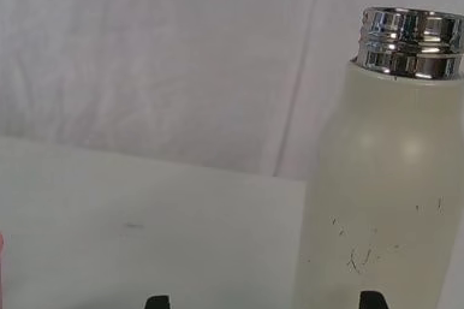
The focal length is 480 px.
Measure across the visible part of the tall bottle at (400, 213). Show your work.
Actual span ≈ 7.0 cm
Endpoints: (305, 199), (458, 223)
Apparent span = √((458 - 305)² + (223 - 199)²) = 155 px
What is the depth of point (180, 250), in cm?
42.0
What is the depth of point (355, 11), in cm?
55.1
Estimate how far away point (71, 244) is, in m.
0.42
